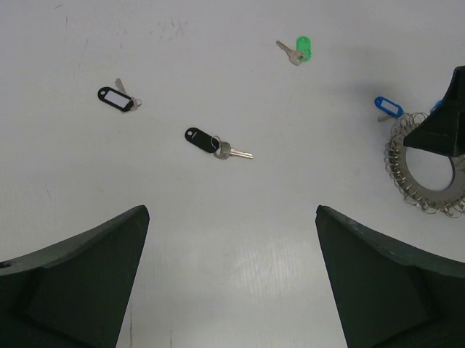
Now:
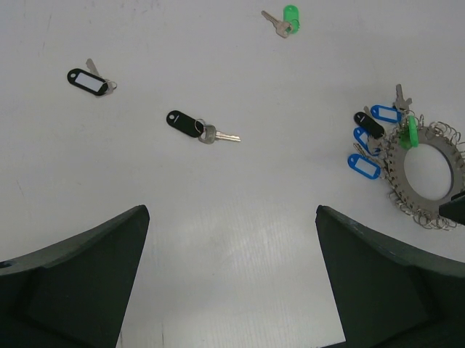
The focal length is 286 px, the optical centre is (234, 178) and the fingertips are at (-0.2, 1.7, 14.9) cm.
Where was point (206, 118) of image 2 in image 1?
[222, 135]
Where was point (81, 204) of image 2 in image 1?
[101, 209]
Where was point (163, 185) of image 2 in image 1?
[178, 197]
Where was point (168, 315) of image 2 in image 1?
[178, 320]
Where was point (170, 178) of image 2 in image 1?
[185, 190]
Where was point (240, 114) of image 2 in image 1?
[253, 134]
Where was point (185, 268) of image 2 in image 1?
[196, 276]
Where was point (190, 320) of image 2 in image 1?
[199, 327]
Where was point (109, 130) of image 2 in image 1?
[132, 143]
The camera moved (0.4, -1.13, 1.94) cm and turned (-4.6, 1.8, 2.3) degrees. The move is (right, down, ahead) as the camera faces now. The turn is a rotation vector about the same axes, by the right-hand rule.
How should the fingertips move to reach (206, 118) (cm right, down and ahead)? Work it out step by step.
In image 1: (222, 135)
Lens distortion: small
With the camera's turn undone = (222, 135) rotated by (4.6, -1.8, -2.3) degrees = (211, 112)
Disparity in y = 112 - 118 = -6 px, too small to triangulate
Depth by eye ≈ 35.9 cm
Right of the camera = (x - centre x) · depth / focal length = (206 - 234) · 35.9 / 286 = -3.5 cm
Down from the camera = (y - centre y) · depth / focal length = (118 - 178) · 35.9 / 286 = -7.5 cm
Offset = (right, down, depth) - fingertips = (-3.5, -7.5, 35.9) - (-0.2, 1.7, 14.9) = (-3.3, -9.2, 21.0) cm
Is that point where the fingertips would close? no
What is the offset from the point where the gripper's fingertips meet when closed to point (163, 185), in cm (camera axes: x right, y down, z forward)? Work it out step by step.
In image 1: (178, 197)
Lens distortion: small
With the camera's turn undone = (178, 197) rotated by (4.6, -1.8, -2.3) degrees = (169, 176)
Disparity in y = 176 - 185 = -9 px, too small to triangulate
Depth by eye ≈ 32.9 cm
Right of the camera = (x - centre x) · depth / focal length = (163 - 234) · 32.9 / 286 = -8.2 cm
Down from the camera = (y - centre y) · depth / focal length = (185 - 178) · 32.9 / 286 = 0.8 cm
Offset = (right, down, depth) - fingertips = (-8.2, 0.8, 32.9) - (-0.2, 1.7, 14.9) = (-8.0, -0.9, 18.0) cm
Is that point where the fingertips would close? no
